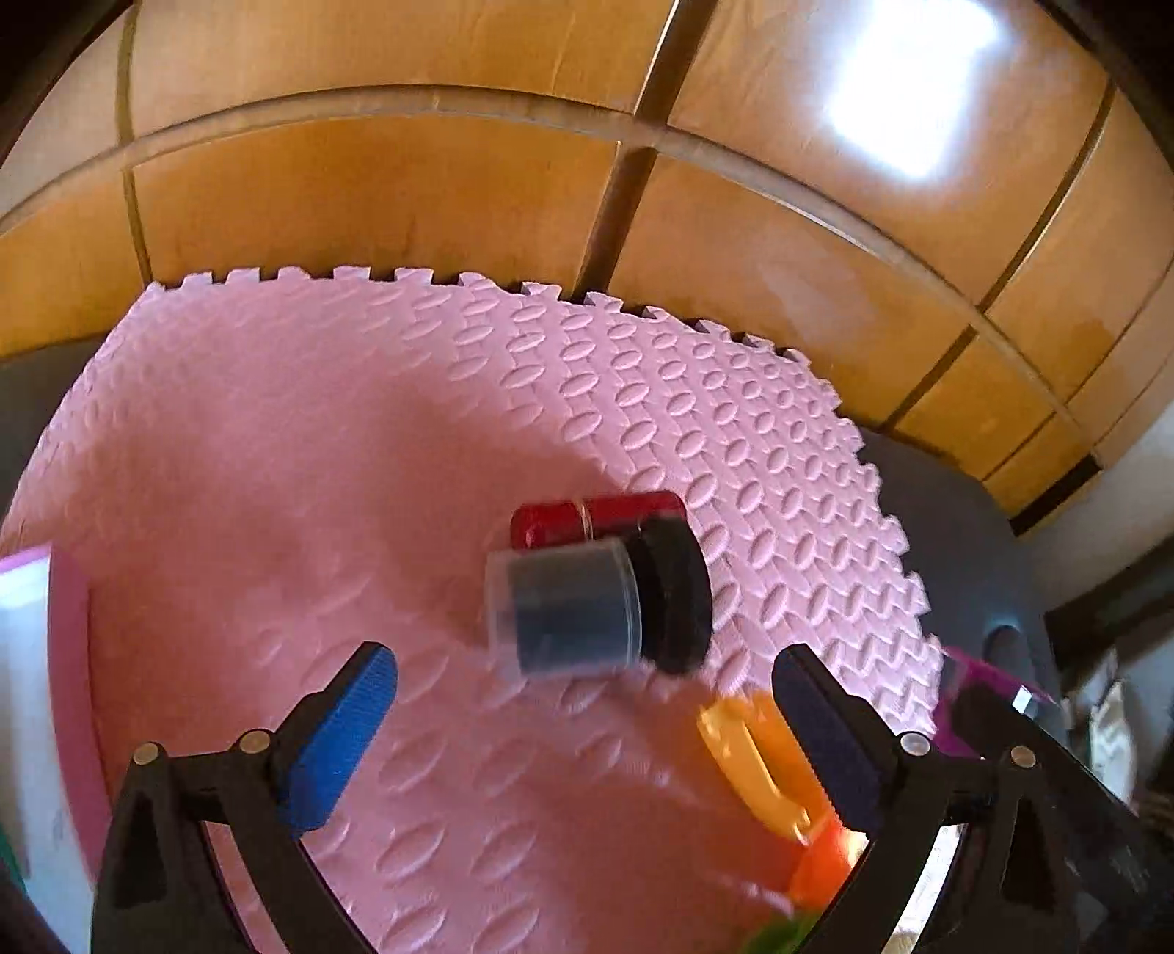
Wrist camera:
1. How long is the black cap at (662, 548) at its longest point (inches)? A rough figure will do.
That's around 2 in.
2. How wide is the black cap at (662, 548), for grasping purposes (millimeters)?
I'd say 23 mm.
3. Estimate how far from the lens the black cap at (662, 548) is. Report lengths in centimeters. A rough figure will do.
It's about 14 cm away.
